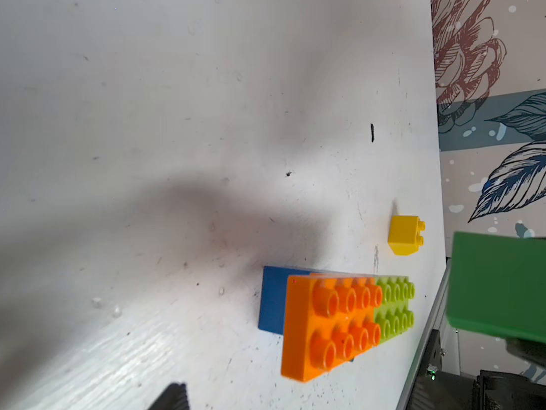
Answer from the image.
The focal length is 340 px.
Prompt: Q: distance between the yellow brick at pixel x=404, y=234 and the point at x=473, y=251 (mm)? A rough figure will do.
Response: 241 mm

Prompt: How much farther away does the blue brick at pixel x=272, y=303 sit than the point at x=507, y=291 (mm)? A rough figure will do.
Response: 70 mm

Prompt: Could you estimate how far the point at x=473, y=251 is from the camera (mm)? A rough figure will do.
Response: 118 mm

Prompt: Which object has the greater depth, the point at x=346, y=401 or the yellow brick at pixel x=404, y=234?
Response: the yellow brick at pixel x=404, y=234

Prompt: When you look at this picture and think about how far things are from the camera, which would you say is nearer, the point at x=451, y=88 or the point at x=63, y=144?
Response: the point at x=63, y=144

